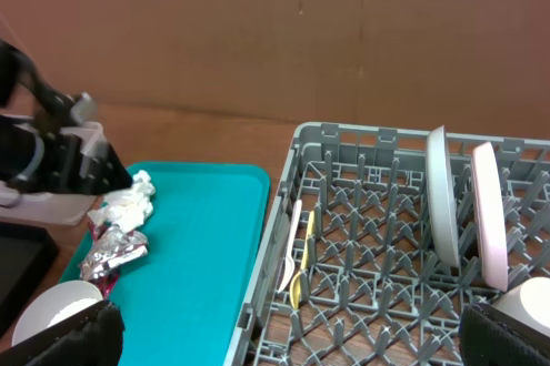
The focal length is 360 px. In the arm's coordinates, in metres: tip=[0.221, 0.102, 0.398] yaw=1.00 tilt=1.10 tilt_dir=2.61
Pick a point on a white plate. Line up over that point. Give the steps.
White plate: at (440, 183)
Going straight down, the gripper lands: below the picture
Offset right in the picture ≈ 0.144 m
Offset up in the picture ≈ 0.217 m
Picture right, in the arm's axes = (cos(yaw), sin(yaw)) = (cos(1.00), sin(1.00)) = (0.540, 0.841)
Picture up, in the arm's axes = (-sin(yaw), cos(yaw)) = (-0.841, 0.540)
Move = offset right × picture right + offset up × picture up = 0.144 × (0.540, 0.841) + 0.217 × (-0.841, 0.540) = (-0.105, 0.238) m
New position = tip + move = (0.221, 0.102) + (-0.105, 0.238) = (0.116, 0.340) m
Length of the move = √((-0.105)² + 0.238²) = 0.260 m
Lined up before the move (within 0.02 m)? 0.260 ≥ 0.02, so no
